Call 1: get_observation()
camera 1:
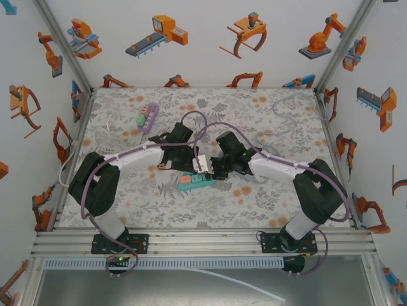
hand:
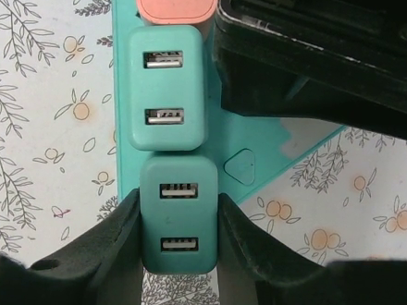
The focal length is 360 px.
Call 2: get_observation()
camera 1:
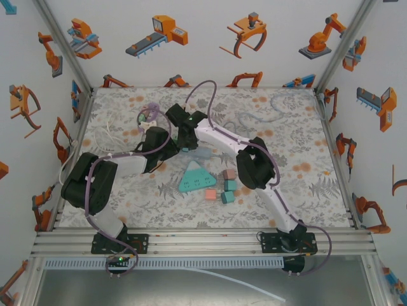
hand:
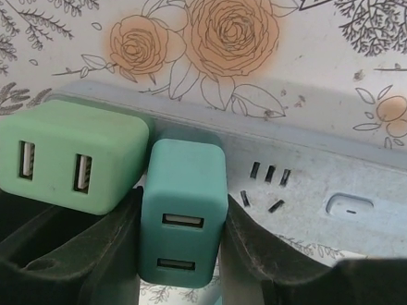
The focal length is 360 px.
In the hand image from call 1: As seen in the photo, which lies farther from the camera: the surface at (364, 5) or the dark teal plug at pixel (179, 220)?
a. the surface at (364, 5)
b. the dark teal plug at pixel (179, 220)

b.

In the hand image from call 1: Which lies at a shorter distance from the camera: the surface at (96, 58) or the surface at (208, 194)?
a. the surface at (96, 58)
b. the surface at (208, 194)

b.

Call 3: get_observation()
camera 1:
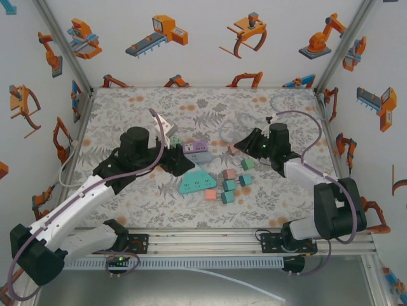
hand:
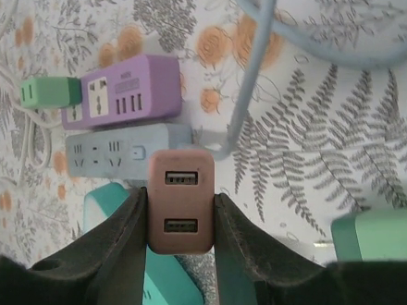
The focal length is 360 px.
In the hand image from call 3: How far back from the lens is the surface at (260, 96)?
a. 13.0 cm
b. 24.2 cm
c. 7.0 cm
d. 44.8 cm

b.

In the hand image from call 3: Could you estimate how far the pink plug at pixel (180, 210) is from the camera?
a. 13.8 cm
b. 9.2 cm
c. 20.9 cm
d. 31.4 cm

a.

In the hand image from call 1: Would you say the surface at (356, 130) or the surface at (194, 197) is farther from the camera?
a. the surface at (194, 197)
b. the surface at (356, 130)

b.

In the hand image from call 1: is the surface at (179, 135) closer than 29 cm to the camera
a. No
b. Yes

b.

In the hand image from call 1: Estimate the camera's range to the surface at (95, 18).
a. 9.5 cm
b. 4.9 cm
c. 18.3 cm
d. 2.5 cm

c.

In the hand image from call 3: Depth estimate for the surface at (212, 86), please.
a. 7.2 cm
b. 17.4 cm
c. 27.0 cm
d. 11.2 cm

c.

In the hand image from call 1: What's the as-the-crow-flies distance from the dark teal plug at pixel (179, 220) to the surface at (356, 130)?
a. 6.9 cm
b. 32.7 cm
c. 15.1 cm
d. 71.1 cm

c.

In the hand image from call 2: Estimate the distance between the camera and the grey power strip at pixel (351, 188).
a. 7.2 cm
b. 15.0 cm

b.

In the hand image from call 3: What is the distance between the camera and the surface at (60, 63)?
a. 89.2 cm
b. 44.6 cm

b.

